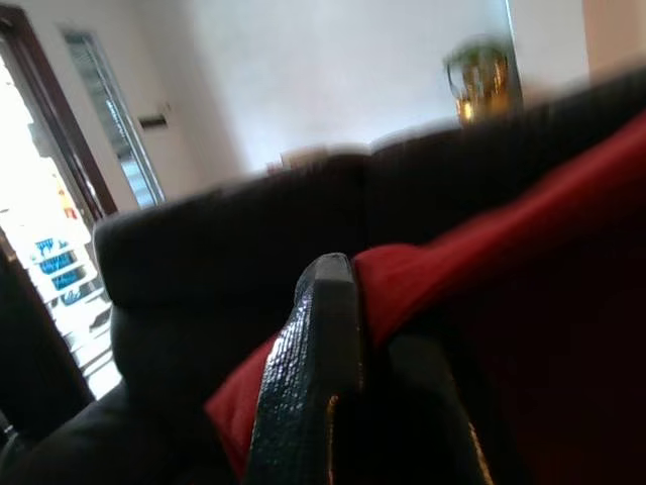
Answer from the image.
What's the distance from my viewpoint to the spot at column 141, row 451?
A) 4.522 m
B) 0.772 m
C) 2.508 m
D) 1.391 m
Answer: B) 0.772 m
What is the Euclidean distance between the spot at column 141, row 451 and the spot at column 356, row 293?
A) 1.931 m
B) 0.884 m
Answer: B) 0.884 m
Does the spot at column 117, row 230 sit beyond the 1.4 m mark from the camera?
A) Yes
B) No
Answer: B) No
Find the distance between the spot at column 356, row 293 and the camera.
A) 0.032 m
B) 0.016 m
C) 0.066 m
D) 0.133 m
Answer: C) 0.066 m
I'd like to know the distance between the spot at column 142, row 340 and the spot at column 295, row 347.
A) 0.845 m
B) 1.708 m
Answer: A) 0.845 m
